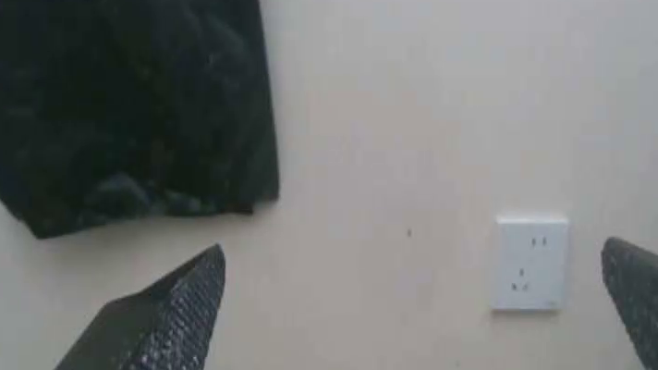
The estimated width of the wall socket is 4 in.
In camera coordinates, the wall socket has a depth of 23 in.
